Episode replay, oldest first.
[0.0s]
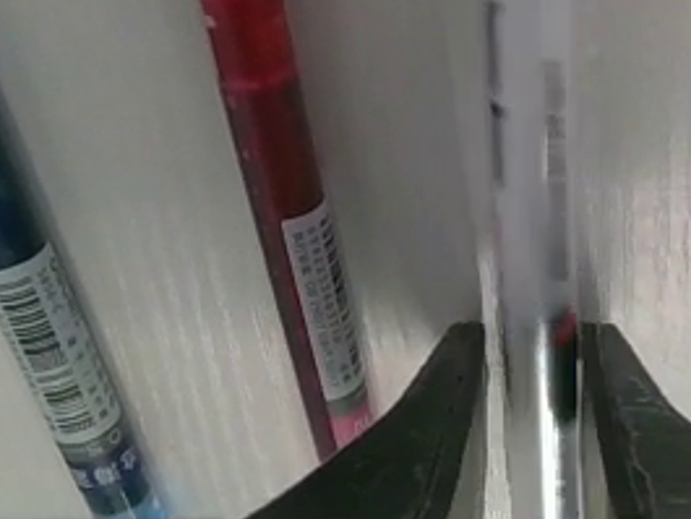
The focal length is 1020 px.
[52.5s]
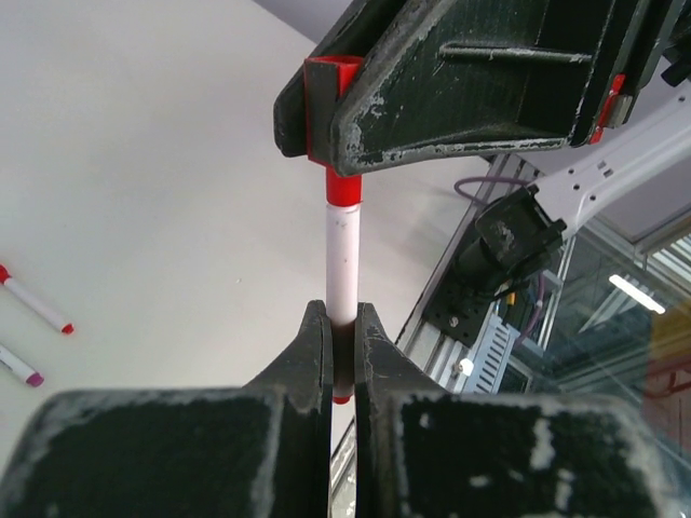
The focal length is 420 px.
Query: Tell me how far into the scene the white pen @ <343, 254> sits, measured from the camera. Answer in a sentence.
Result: It's roughly 0.114 m from the lens.
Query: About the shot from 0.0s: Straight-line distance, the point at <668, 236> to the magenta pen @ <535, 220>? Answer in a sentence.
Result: The distance is about 0.020 m.
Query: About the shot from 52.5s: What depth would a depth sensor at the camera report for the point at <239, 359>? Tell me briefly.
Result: Approximately 0.403 m.
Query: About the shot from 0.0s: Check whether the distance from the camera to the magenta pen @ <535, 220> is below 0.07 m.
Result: No.
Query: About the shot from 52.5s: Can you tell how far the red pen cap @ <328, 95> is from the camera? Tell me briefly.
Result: 0.090 m, roughly.
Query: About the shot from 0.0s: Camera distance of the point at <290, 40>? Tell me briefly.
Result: About 0.126 m from the camera.
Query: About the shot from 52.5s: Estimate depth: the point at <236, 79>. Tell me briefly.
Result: Depth: 0.606 m.
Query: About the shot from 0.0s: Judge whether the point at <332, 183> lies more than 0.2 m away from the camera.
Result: No.
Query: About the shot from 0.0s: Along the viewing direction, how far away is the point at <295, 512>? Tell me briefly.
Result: Maybe 0.084 m.
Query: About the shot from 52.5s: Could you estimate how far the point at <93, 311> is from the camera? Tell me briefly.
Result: Depth: 0.381 m.
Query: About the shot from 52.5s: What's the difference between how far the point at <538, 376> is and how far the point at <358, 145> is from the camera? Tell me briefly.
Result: 0.427 m more distance.
